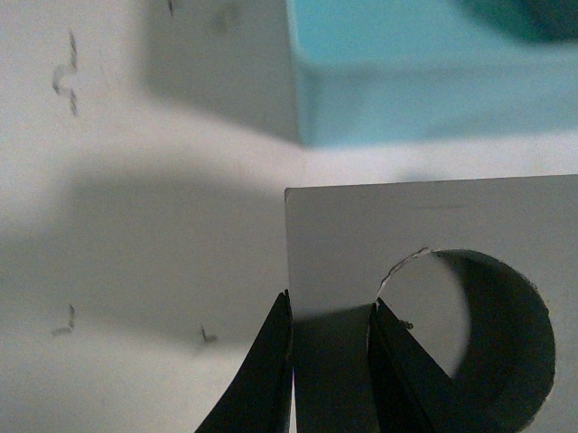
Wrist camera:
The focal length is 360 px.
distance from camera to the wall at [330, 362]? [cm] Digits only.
9.1
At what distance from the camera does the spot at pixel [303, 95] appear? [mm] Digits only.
179
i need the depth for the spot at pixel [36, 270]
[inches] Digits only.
9.3
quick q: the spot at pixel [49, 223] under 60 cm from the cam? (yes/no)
Yes.
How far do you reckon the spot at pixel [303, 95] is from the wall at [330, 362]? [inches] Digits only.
5.2
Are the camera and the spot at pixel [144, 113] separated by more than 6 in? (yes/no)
Yes.
